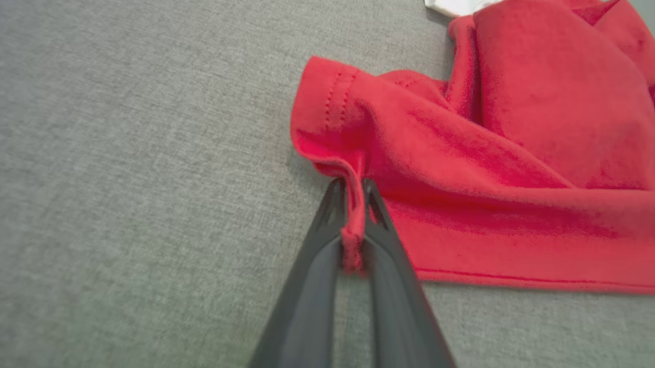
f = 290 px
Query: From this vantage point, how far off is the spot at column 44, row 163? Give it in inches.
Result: 3.7 in
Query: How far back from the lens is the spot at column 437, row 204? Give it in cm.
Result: 10.7 cm
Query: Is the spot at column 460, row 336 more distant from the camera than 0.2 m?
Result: No
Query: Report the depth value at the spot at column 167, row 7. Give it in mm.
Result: 142 mm
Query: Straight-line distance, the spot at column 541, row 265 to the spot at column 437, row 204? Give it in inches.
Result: 1.9 in
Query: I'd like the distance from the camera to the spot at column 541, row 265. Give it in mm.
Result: 108 mm
